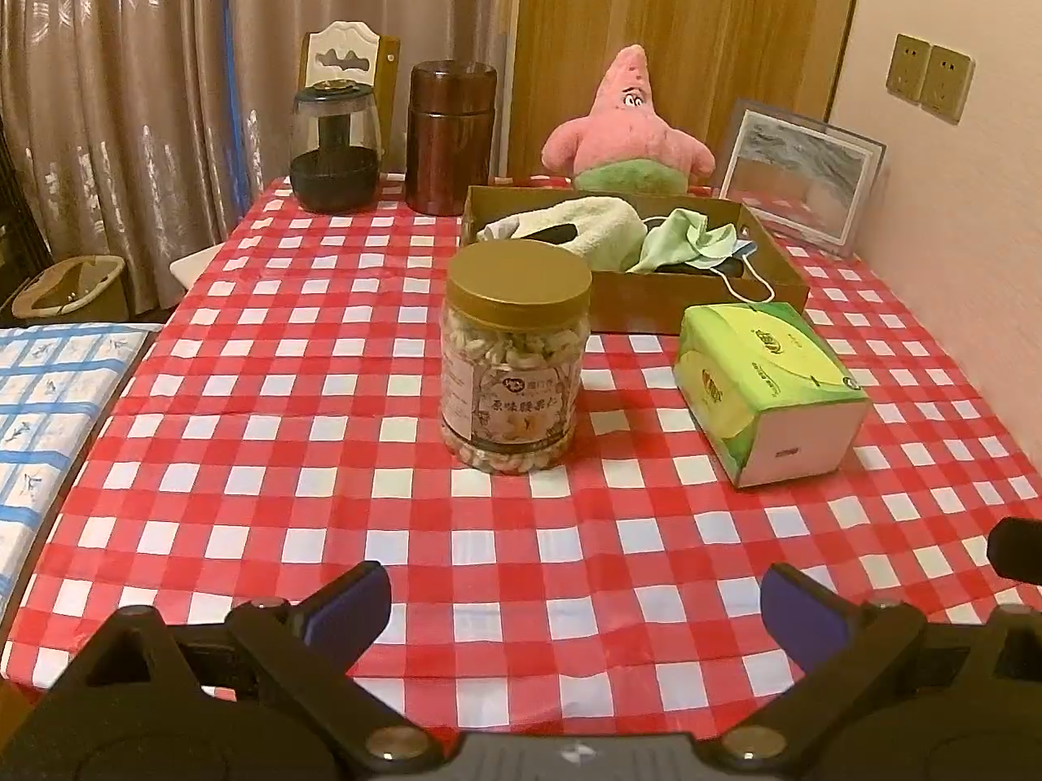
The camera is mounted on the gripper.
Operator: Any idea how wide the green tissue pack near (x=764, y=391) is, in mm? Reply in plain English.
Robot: Width-wise, the green tissue pack near (x=764, y=391) comes in at 117mm.
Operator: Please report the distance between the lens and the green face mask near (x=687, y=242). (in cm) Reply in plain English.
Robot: The distance from the camera to the green face mask near (x=687, y=242) is 57.8cm.
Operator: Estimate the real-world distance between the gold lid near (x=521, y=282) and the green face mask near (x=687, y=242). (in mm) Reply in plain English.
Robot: A string stretched from the gold lid near (x=521, y=282) to the green face mask near (x=687, y=242) would measure 273mm.
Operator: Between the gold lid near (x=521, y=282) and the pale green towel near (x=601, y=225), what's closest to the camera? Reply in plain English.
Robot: Of the gold lid near (x=521, y=282) and the pale green towel near (x=601, y=225), the lower depth value goes to the gold lid.
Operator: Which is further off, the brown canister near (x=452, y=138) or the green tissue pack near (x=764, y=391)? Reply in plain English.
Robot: Between the brown canister near (x=452, y=138) and the green tissue pack near (x=764, y=391), the greater distance from the camera belongs to the brown canister.
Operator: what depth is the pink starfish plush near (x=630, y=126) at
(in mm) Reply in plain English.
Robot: The camera is separated from the pink starfish plush near (x=630, y=126) by 708mm.
